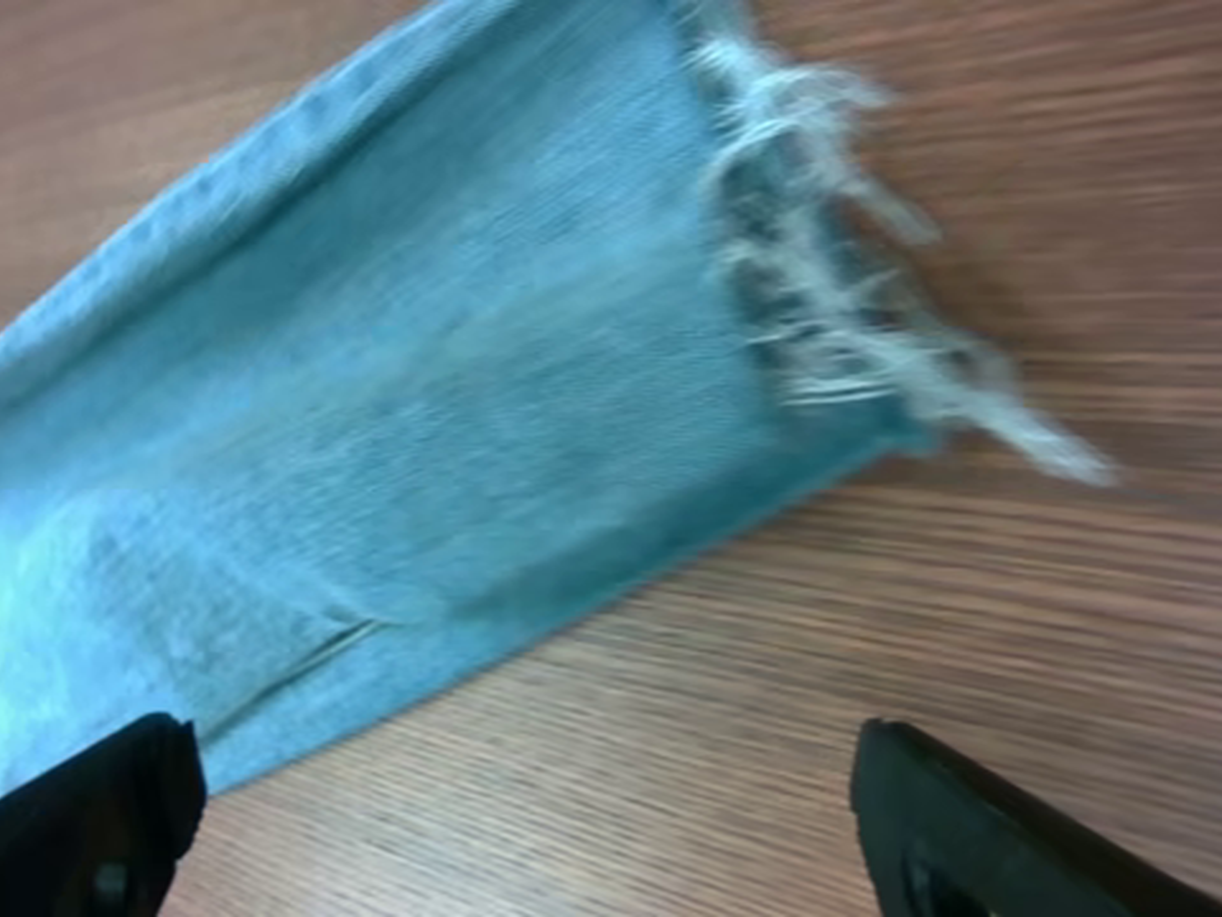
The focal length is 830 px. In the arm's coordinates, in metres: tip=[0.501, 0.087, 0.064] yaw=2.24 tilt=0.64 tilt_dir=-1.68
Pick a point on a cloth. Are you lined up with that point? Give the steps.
Cloth: at (378, 411)
Where the gripper would land, going straight down: (704, 640)
Error right in the picture ≈ -0.078 m
Error up in the picture ≈ 0.045 m
Picture right, in the arm's axes = (cos(yaw), sin(yaw)) = (cos(2.24), sin(2.24)) = (-0.620, 0.784)
Picture up, in the arm's axes = (-sin(yaw), cos(yaw)) = (-0.784, -0.620)
Move = error right * picture right + error up * picture up = -0.078 * (-0.620, 0.784) + 0.045 * (-0.784, -0.620) = (0.013, -0.089) m
New position = tip + move = (0.501, 0.087) + (0.013, -0.089) = (0.514, -0.002) m
Length of the move = sqrt(0.013^2 + (-0.089)^2) = 0.090 m
Lined up (within 0.02 m)? 0.090 >= 0.02, so no
